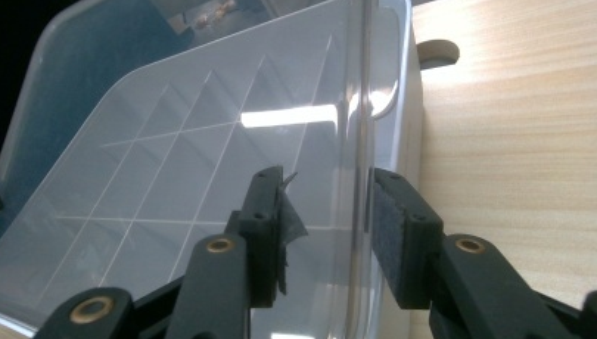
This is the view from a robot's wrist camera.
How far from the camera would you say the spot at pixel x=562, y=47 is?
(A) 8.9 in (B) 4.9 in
(A) 8.9 in

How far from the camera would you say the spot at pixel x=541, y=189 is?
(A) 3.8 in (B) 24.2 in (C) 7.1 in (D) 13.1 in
(C) 7.1 in

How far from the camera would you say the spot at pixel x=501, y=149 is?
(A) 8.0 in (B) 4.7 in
(A) 8.0 in

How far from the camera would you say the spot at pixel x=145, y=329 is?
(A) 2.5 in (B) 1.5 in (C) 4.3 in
(A) 2.5 in

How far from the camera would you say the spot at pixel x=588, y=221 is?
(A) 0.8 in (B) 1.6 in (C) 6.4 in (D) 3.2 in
(C) 6.4 in

